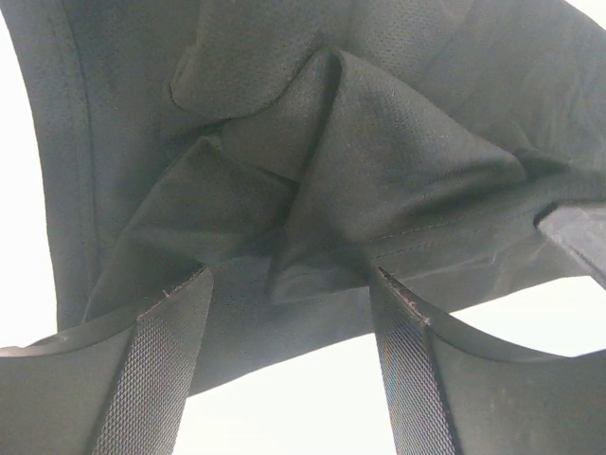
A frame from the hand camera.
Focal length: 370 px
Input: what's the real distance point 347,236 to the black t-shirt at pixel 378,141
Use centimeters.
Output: roughly 4.1 centimeters
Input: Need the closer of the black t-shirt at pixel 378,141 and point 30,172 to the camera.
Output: The nearer one is point 30,172.
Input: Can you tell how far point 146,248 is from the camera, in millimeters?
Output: Somewhere near 125 millimeters.
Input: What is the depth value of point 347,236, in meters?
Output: The camera is 0.157 meters from point 347,236.
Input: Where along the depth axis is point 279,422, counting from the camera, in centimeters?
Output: Close to 23.9 centimeters.
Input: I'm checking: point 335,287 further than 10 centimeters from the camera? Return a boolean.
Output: True
